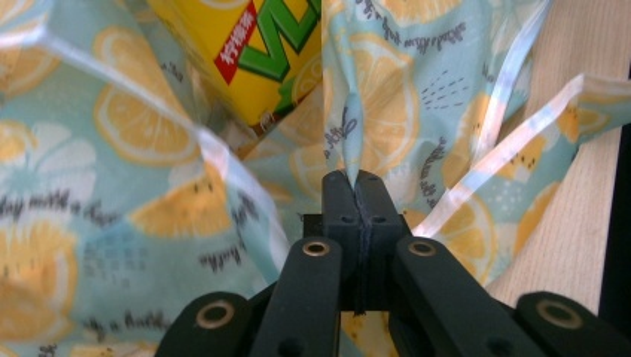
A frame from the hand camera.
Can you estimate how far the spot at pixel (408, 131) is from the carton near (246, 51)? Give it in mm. about 68 mm
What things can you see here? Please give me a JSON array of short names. ["patterned fabric bag", "yellow carton", "black gripper", "light wooden surface"]
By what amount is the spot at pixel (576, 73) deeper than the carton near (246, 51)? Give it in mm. about 43 mm
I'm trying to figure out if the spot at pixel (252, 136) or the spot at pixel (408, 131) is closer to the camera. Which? the spot at pixel (408, 131)
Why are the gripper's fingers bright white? They aren't white; the gripper's fingers are black.
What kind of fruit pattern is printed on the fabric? Yellow-orange citrus slices
